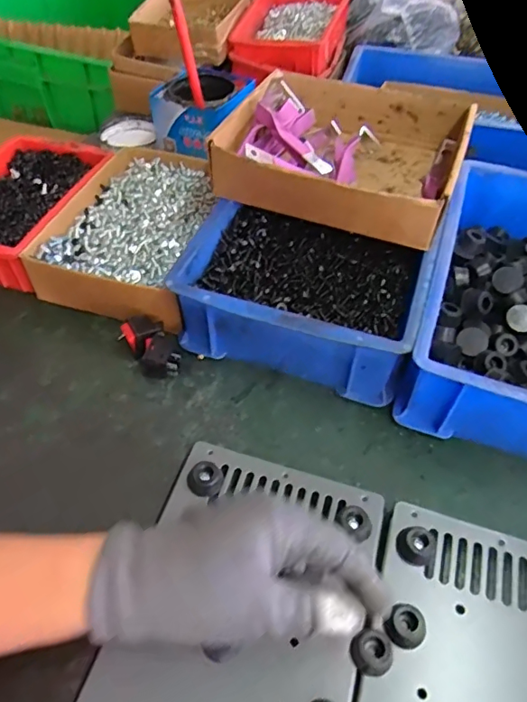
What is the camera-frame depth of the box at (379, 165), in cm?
50.5
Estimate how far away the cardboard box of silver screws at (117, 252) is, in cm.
55.2
